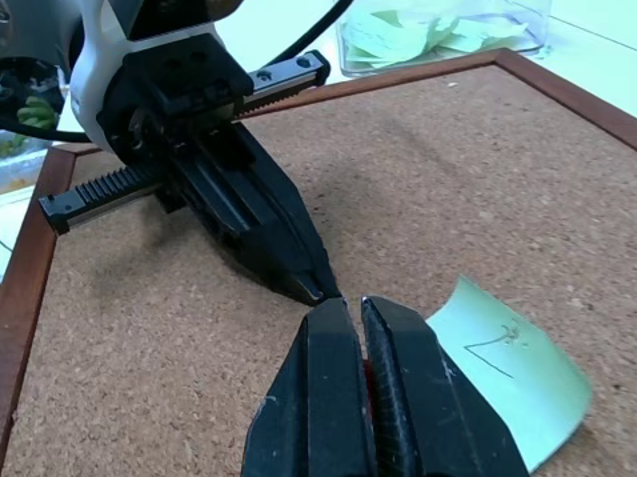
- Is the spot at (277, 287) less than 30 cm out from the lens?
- Yes.
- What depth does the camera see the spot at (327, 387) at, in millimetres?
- 68 mm.
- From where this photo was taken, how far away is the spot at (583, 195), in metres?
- 0.218 m.
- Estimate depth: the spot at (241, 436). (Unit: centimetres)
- 14.3 cm.
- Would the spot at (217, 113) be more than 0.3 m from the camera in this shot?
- No.
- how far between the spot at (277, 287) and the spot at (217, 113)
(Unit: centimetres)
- 6.6 cm.
